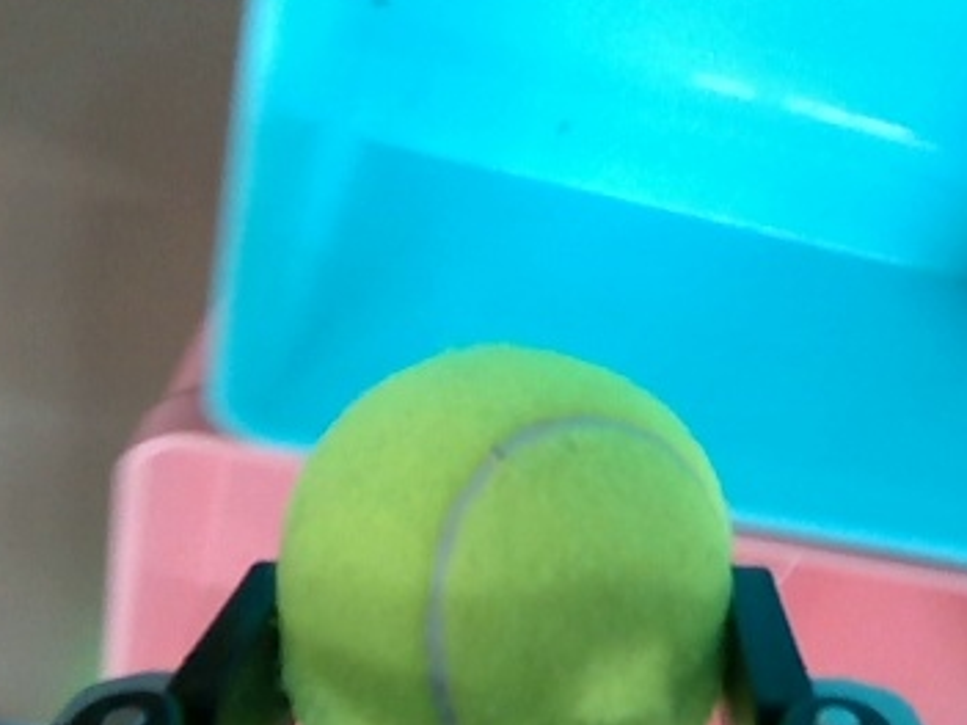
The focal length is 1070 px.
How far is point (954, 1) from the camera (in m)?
0.27
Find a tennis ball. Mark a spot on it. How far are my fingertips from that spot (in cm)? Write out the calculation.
Where the fingertips would meet: pixel (518, 615), depth ≈ 16.4 cm
Tennis ball: pixel (505, 596), depth ≈ 12.9 cm
Ahead = object depth - fingertip depth = 12.9 - 16.4 = -3.5 cm
Right of the fingertips ≈ 0.1 cm
Down from the fingertips ≈ -1.5 cm
Distance = √(ahead² + right² + down²) = √((-3.5)² + 0.1² + (-1.5)²) = 3.8 cm
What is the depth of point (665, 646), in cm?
13.4
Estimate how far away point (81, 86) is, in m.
0.28
